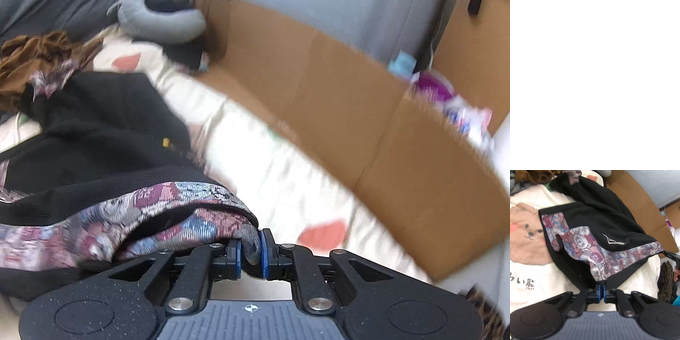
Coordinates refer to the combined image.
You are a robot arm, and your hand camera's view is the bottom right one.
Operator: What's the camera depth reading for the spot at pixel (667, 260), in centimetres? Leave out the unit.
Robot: 66.1
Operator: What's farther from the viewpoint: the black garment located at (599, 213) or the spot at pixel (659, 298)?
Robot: spot at pixel (659, 298)
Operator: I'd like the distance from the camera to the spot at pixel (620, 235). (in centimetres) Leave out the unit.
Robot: 35.2
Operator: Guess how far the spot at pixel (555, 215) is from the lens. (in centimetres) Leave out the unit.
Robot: 25.8
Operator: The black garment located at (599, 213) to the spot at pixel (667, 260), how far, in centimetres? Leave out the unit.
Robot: 69.9
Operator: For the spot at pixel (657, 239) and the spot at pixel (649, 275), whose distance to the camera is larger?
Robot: spot at pixel (657, 239)
